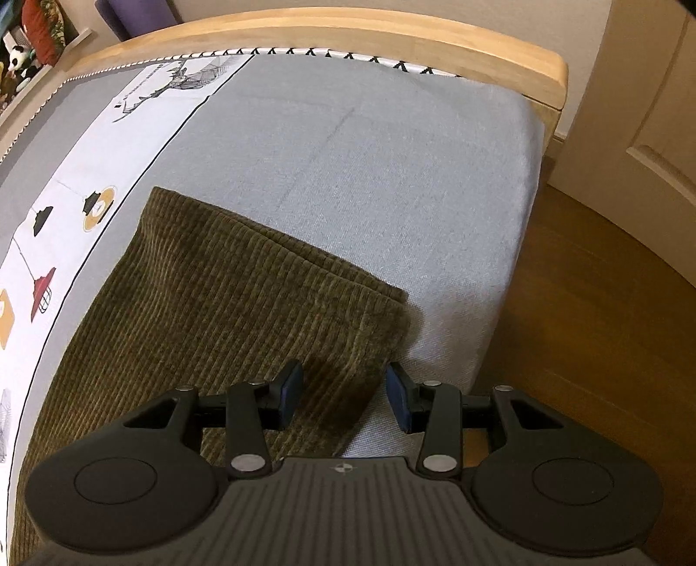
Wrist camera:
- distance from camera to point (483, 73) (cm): 26.2
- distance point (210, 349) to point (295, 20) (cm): 42.1
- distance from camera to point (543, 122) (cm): 26.6
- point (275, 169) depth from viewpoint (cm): 26.7
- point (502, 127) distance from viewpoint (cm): 24.8
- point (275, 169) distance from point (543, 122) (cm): 28.3
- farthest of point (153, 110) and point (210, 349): point (153, 110)
